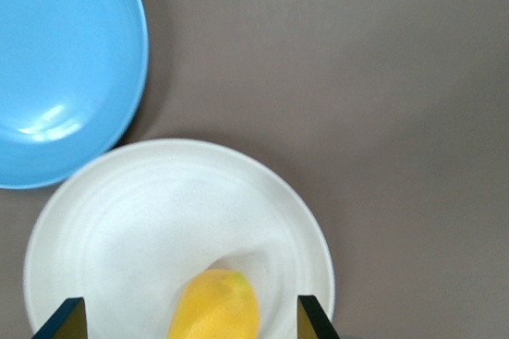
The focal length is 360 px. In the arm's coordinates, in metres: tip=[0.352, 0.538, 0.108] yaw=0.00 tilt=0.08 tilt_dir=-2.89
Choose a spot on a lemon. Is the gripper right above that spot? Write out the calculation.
Lemon: pixel (214, 325)
Where the gripper would land: (208, 239)
Offset right in the image ≈ 0.007 m
Offset up in the image ≈ -0.038 m
Image right, in the arm's axes = (cos(yaw), sin(yaw)) = (cos(0.00), sin(0.00)) = (1.000, 0.000)
Image up, in the arm's axes = (-sin(yaw), cos(yaw)) = (0.000, 1.000)
Move = offset right × image right + offset up × image up = 0.007 × (1.000, 0.000) + (-0.038) × (0.000, 1.000) = (0.007, -0.038) m
New position = tip + move = (0.352, 0.538) + (0.007, -0.038) = (0.359, 0.500) m
Distance to move = √(0.007² + (-0.038)²) = 0.039 m
Lined up (within 0.02 m)? 0.039 ≥ 0.02, so no
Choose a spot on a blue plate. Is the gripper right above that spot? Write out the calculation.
Blue plate: pixel (33, 34)
Where the gripper would land: (208, 239)
Offset right in the image ≈ -0.121 m
Offset up in the image ≈ 0.144 m
Image right, in the arm's axes = (cos(yaw), sin(yaw)) = (cos(0.00), sin(0.00)) = (1.000, 0.000)
Image up, in the arm's axes = (-sin(yaw), cos(yaw)) = (0.000, 1.000)
Move = offset right × image right + offset up × image up = -0.121 × (1.000, 0.000) + 0.144 × (0.000, 1.000) = (-0.121, 0.144) m
New position = tip + move = (0.352, 0.538) + (-0.121, 0.144) = (0.231, 0.682) m
Distance to move = √((-0.121)² + 0.144²) = 0.188 m
Lined up (within 0.02 m)? 0.188 ≥ 0.02, so no
